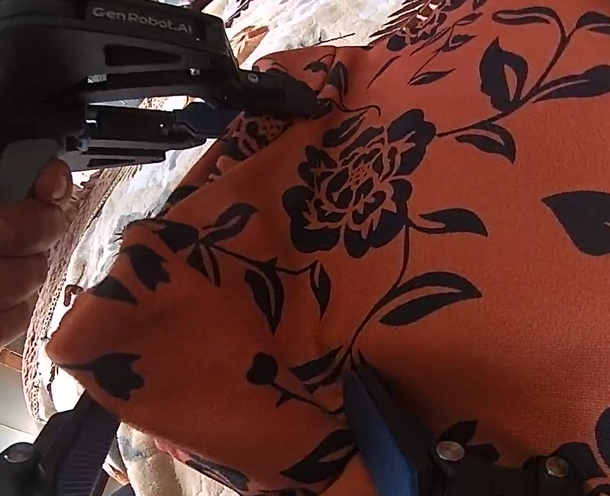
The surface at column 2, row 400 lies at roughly 733 mm from the camera.
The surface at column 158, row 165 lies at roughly 444 mm from the camera.
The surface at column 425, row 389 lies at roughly 109 mm from the camera.
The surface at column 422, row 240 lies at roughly 128 mm from the camera.
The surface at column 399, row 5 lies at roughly 291 mm from the camera.
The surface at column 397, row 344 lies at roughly 116 mm from the camera.
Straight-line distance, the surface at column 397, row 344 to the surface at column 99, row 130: 157 mm.
